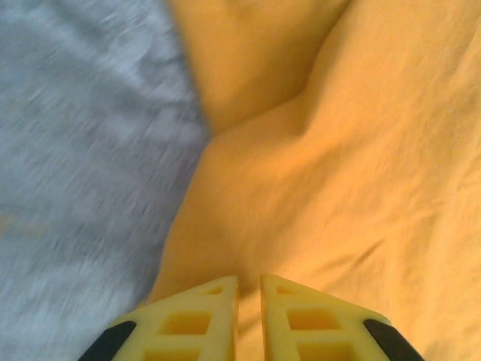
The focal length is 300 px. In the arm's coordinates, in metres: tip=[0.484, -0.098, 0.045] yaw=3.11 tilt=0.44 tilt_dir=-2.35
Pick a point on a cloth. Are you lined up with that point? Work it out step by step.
Cloth: pixel (336, 183)
Where the gripper would land: (241, 281)
Offset right in the picture ≈ 0.040 m
Offset up in the picture ≈ 0.031 m
Picture right, in the arm's axes = (cos(yaw), sin(yaw)) = (cos(3.11), sin(3.11)) = (-1.000, 0.032)
Picture up, in the arm's axes = (-sin(yaw), cos(yaw)) = (-0.032, -1.000)
Move = offset right × picture right + offset up × picture up = 0.040 × (-1.000, 0.032) + 0.031 × (-0.032, -1.000) = (-0.041, -0.030) m
Goal = tip + move = (0.484, -0.098) + (-0.041, -0.030) = (0.443, -0.128) m
Distance to move = √((-0.041)² + (-0.030)²) = 0.051 m
Lined up (within 0.02 m)? 0.051 ≥ 0.02, so no
